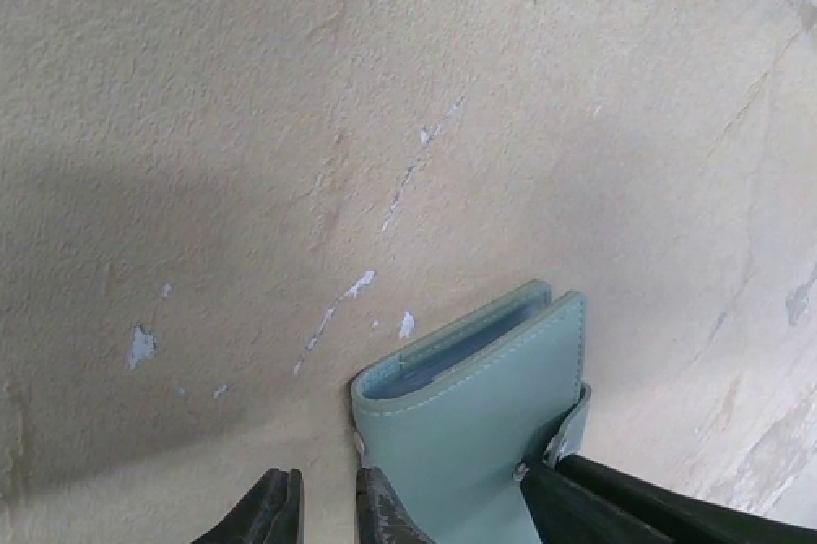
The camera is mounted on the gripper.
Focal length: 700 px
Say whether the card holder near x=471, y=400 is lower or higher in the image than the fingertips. Higher.
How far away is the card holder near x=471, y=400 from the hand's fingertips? 0.053 m.
